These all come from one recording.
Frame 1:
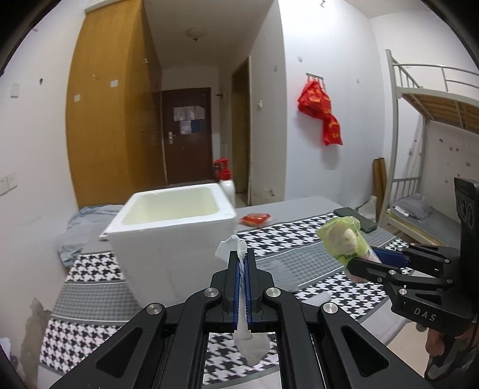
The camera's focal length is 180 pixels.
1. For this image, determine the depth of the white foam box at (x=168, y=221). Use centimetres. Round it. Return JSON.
{"answer_cm": 22}
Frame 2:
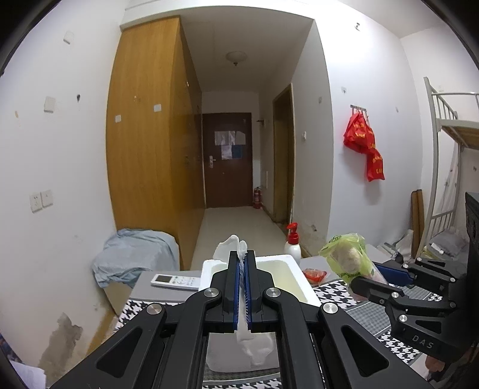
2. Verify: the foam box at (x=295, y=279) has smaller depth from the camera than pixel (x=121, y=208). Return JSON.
{"answer": true}
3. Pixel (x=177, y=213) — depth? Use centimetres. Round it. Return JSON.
{"answer_cm": 148}
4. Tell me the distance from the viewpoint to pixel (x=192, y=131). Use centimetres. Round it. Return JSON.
{"answer_cm": 224}
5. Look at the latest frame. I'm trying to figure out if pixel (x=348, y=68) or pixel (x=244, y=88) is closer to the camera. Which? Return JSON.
{"answer": "pixel (x=348, y=68)"}
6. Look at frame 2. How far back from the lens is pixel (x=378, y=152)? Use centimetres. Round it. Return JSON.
{"answer_cm": 131}
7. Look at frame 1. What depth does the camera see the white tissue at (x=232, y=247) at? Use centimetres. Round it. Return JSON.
{"answer_cm": 12}
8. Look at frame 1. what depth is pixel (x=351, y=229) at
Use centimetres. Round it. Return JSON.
{"answer_cm": 15}
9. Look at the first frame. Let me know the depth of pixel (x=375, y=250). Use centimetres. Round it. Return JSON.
{"answer_cm": 15}
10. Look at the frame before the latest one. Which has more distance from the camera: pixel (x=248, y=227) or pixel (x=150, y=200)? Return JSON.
{"answer": "pixel (x=248, y=227)"}
